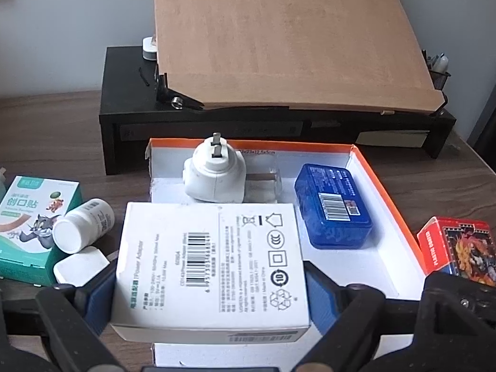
closer one? the white power-adapter box / the white pill bottle
A: the white power-adapter box
B: the white pill bottle
A
Find the real distance, not the image one, between the white pill bottle at x=74, y=231 and the white power-adapter box at x=201, y=274.
A: 7.9 cm
B: 3.9 cm
C: 31.8 cm
D: 15.8 cm
D
Planning a pinch grasp on the white power-adapter box: how wide is it?
A: 14.9 cm
B: 7.2 cm
B
